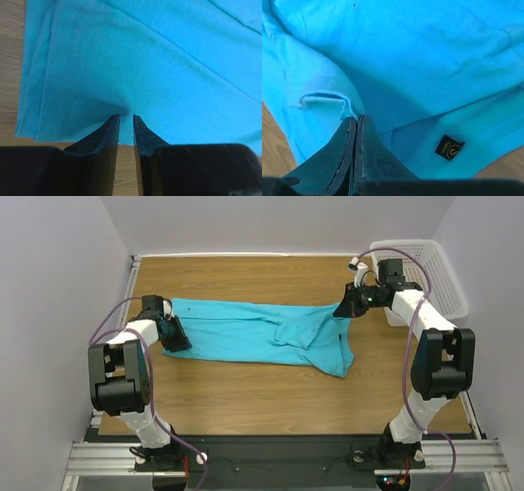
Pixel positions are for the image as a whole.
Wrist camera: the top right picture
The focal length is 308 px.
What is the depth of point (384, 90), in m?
0.262
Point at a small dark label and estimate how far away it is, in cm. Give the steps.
Pixel: (450, 148)
Endpoints: (439, 141), (458, 152)
Apparent size = sqrt((458 - 439)**2 + (152 - 141)**2) = 22 px
True size ~ 1.6 cm
Depth = focal length * true size / apparent size = 308 * 1.6 / 22 = 22.4 cm
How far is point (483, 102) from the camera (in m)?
0.224
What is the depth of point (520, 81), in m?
0.205
